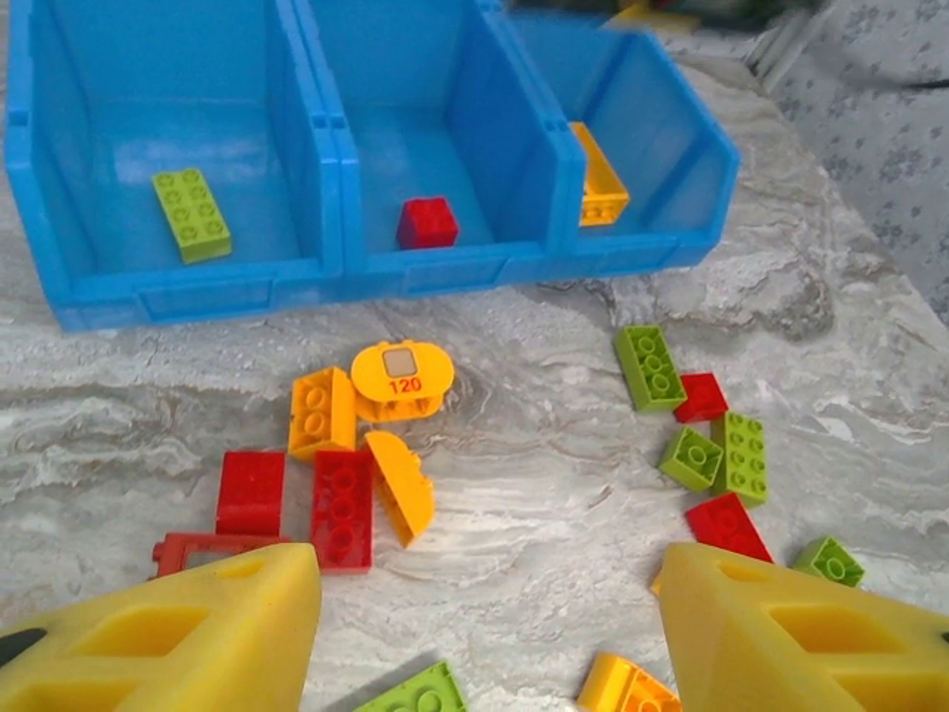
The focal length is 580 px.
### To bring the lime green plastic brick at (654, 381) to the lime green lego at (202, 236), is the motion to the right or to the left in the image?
left

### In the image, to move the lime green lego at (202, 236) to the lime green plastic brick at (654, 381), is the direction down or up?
down

